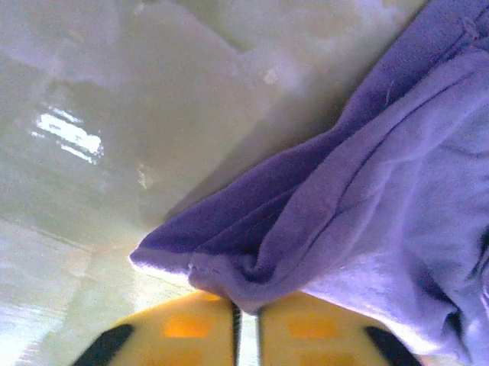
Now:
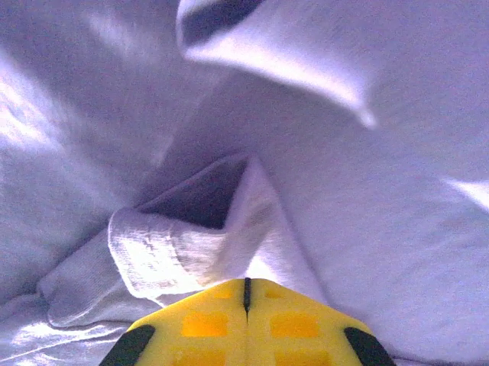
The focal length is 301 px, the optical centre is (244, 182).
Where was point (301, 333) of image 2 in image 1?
on the gripper
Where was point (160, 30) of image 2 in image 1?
out of view
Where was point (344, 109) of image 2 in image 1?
out of view
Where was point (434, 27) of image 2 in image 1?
out of view
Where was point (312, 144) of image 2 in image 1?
out of view
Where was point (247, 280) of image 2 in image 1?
on the gripper
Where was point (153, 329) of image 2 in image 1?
on the gripper
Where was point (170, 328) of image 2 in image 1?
on the gripper
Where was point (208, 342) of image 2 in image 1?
on the gripper
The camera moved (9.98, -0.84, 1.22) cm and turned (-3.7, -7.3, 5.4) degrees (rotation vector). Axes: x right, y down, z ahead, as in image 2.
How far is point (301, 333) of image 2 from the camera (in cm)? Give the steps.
Same point in image 1: it moves with the camera, so can't triangulate
Estimated depth ~ 6.5 cm
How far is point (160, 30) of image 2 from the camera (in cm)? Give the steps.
Same point in image 1: out of view, so can't triangulate
Estimated depth ~ 6.5 cm
